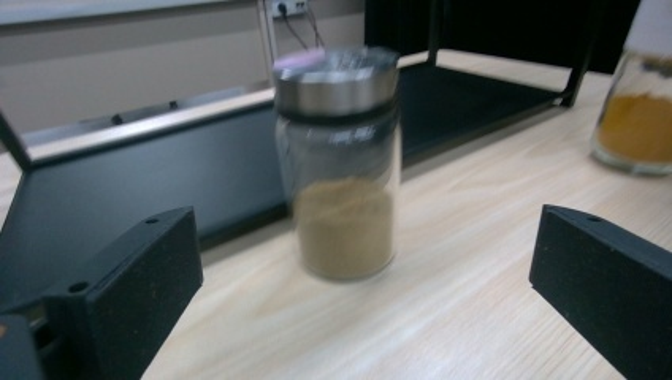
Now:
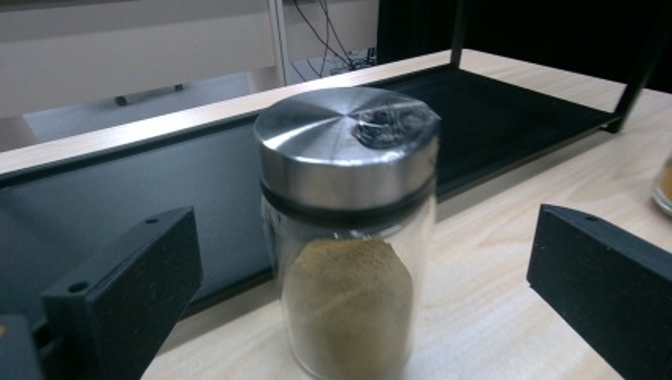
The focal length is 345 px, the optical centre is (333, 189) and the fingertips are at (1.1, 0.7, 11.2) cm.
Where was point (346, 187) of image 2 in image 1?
[335, 98]
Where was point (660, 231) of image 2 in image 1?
[595, 174]
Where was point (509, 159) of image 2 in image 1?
[476, 124]
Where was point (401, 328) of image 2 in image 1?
[385, 230]
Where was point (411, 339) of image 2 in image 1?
[392, 245]
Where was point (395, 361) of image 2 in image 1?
[381, 257]
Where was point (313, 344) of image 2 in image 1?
[317, 241]
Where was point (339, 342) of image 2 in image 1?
[338, 239]
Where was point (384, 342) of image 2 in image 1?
[371, 240]
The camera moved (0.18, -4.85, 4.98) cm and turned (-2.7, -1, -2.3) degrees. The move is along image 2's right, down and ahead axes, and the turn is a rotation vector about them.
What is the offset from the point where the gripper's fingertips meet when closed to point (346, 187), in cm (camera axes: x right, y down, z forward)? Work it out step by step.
Same point in image 1: (335, 98)
Lens distortion: small
With the camera's turn undone = (335, 98) rotated by (2.7, 1, 2.3) degrees = (345, 81)
Disparity in y = 81 - 187 = -106 px
Pixels from centre = 81 - 189 = -108 px
Depth = (focal length × move down - pixels from centre × move ahead) / disparity = (345 × (-4.85) - (-108) × 4.98) / (-106) = (-1673.25 - (-537.84)) / (-106) = -1135.41 / (-106) = 10.7 cm
Right of the camera = (x - centre x) × depth / focal length = (346 - 333) × 10.7 / 345 = 0.4 cm
Down from the camera = (y - centre y) × depth / focal length = (187 - 189) × 10.7 / 345 = -0.1 cm
From the fingertips = (right, down, depth) - fingertips = (0.4, -0.1, 10.7) - (1.1, 0.7, 11.2) = (-0.7, -0.8, -0.5) cm
Between the fingers? yes
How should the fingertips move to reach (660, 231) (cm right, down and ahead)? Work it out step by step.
Same point in image 1: (595, 174)
Lens distortion: small
With the camera's turn undone = (595, 174) rotated by (2.7, 1, 2.3) degrees = (606, 168)
Disparity in y = 168 - 231 = -63 px
Pixels from centre = 168 - 189 = -21 px
Depth = (focal length × move down - pixels from centre × move ahead) / disparity = (345 × (-4.85) - (-21) × 4.98) / (-63) = (-1673.25 - (-104.58)) / (-63) = -1568.67 / (-63) = 24.9 cm
Right of the camera ≈ 23.8 cm
Down from the camera ≈ 3.1 cm
From the fingertips = (right, down, depth) - fingertips = (23.8, 3.1, 24.9) - (1.1, 0.7, 11.2) = (22.7, 2.4, 13.7) cm
Between the fingers? no
